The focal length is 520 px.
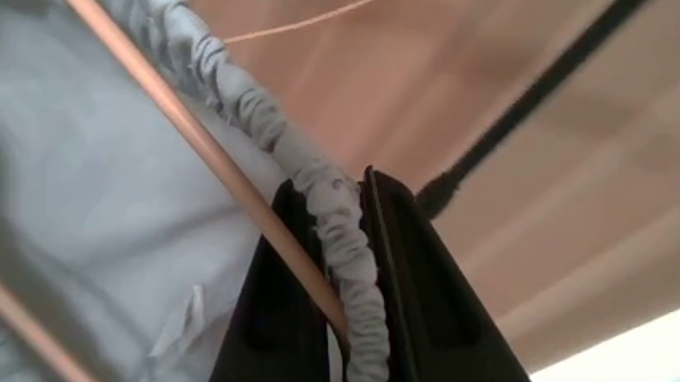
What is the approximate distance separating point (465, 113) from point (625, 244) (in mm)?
423

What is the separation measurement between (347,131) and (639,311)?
0.693 meters

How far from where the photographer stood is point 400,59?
0.827 meters

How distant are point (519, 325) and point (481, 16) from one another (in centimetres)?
77.1

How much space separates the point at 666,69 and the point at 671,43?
46mm

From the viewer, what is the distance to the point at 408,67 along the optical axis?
0.839 metres

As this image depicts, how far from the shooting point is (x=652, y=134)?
92.6 cm

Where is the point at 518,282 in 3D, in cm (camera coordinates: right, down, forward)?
(39.5, 20.4, 116.1)

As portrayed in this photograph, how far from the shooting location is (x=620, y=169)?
38.82 inches

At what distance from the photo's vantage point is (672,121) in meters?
0.906

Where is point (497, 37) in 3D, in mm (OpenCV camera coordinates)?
(236, -230, 798)

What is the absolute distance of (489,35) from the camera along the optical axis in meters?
0.795

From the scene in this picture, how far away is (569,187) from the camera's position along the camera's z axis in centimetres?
102.2

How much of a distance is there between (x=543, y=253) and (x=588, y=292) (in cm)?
13.3

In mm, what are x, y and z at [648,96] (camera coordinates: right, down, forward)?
(500, -153, 869)

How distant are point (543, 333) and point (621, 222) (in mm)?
360

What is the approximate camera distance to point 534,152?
0.965m

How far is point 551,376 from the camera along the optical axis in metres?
1.183
